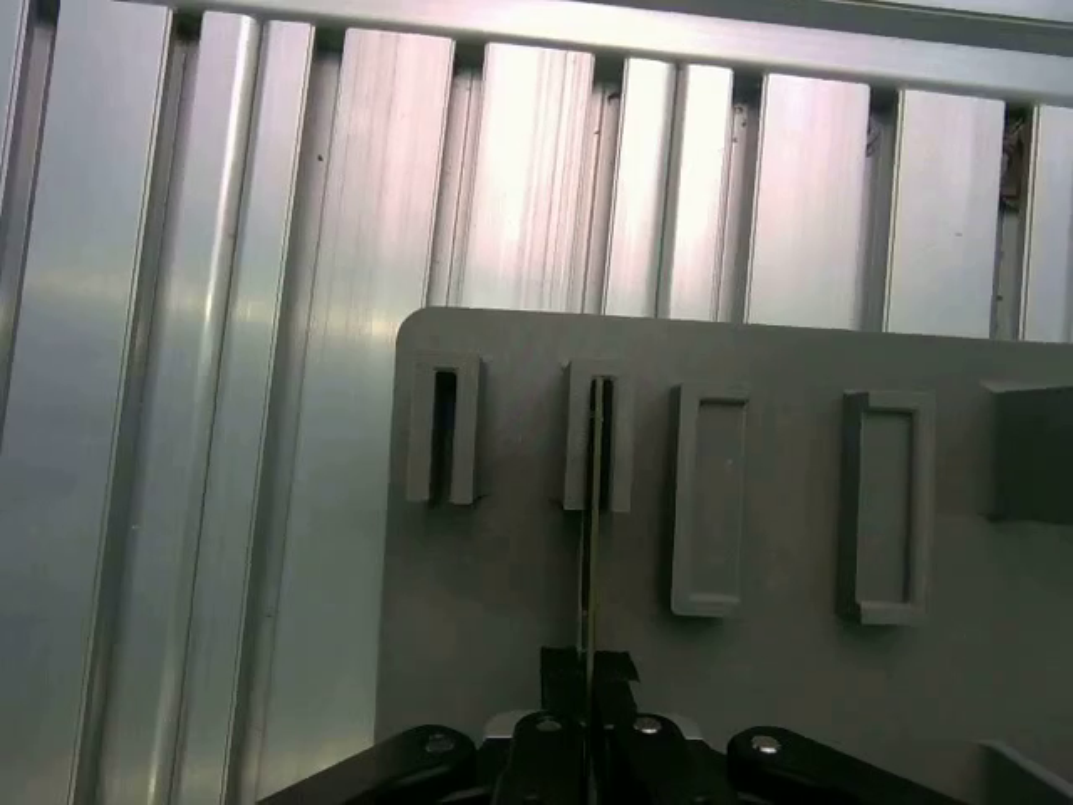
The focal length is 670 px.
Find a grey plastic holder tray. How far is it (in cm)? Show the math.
Position in the image: (813, 574)
Edges: (724, 740), (748, 327)
Span in the image = sqrt((748 - 724)**2 + (740 - 327)**2) = 414 px
Real span ~ 10.9 cm
Distance = focal length * real span / span in the image = 670 * 10.9 / 414 = 17.6 cm
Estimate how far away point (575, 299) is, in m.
0.184
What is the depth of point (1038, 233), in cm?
18.8
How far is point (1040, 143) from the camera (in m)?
0.189
